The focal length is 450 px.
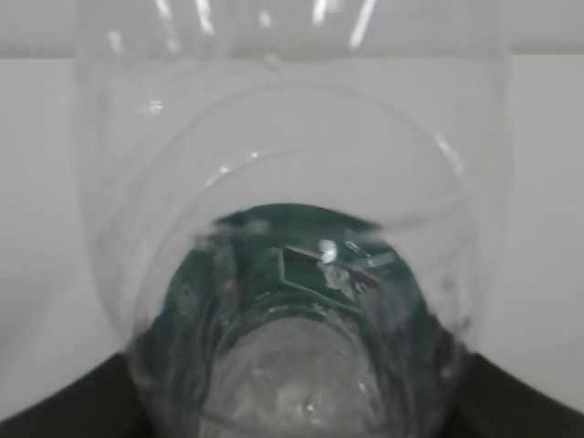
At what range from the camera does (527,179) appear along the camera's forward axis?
0.221 meters

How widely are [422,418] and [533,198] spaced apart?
0.161 meters

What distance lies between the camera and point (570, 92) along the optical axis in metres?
0.280

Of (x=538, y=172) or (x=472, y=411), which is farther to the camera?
(x=538, y=172)

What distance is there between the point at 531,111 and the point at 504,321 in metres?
0.157

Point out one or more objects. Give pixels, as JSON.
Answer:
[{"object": "bottle", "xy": [292, 182]}]

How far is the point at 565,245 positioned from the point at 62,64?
412 millimetres

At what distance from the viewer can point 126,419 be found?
0.063 metres

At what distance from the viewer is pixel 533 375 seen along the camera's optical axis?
5.77 inches

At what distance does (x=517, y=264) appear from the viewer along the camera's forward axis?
18.2 cm

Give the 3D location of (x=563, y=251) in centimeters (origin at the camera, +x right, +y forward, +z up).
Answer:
(11.0, 18.5, -2.0)

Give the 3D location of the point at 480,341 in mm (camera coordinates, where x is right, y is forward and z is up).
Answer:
(65, 158, -49)

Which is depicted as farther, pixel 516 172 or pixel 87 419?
pixel 516 172

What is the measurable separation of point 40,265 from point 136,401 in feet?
0.565

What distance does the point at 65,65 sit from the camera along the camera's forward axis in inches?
15.85

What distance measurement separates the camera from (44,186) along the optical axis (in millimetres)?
261

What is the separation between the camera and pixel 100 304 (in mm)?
189
